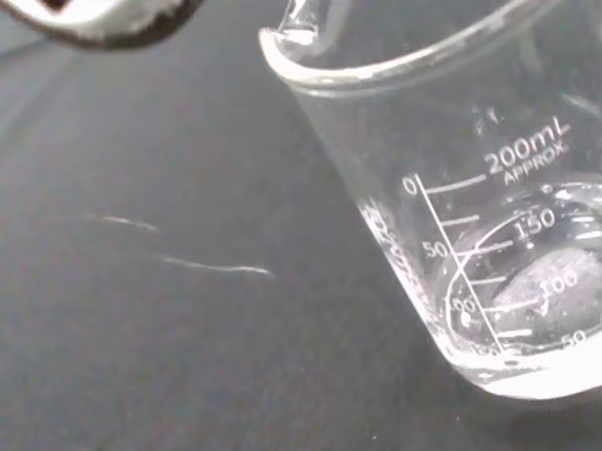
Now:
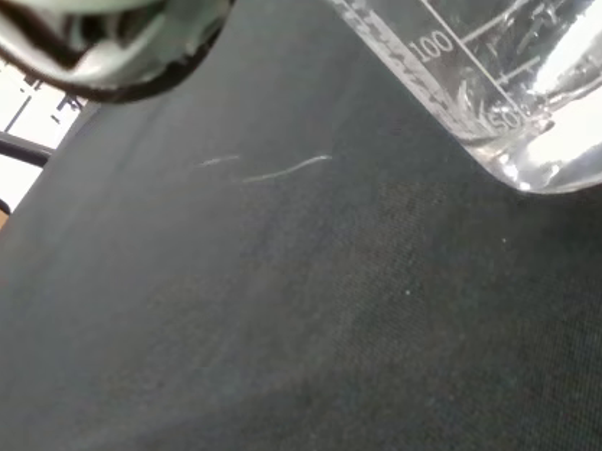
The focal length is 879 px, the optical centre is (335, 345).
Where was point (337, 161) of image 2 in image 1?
[277, 282]
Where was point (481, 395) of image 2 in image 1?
out of view
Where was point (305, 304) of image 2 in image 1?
[266, 417]
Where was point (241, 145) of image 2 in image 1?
[154, 217]
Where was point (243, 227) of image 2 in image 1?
[175, 313]
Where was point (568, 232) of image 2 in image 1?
[513, 429]
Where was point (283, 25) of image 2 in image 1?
[184, 95]
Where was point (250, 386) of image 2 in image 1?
out of view
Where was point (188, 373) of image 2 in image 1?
out of view
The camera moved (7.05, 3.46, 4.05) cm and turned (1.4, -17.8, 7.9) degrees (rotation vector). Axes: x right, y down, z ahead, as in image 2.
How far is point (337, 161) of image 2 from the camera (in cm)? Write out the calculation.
Match in image 1: (277, 282)
Lens distortion: small
Without the rotation = (277, 282) rotated by (-1.4, 17.8, -7.9) degrees = (547, 292)
Parallax in x = 547 − 337 = 210 px
Pixels from centre = 547 − 335 = 212 px
Depth = (focal length × move right − pixels from centre × move ahead) / parallax = (879 × 7.05 − 212 × 4.05) / 210 = (6196.95 − 858.6) / 210 = 5338.35 / 210 = 25.4 cm
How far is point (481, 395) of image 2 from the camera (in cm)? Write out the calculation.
Match in image 1: out of view, so can't triangulate
Estimated depth ≈ 14.3 cm
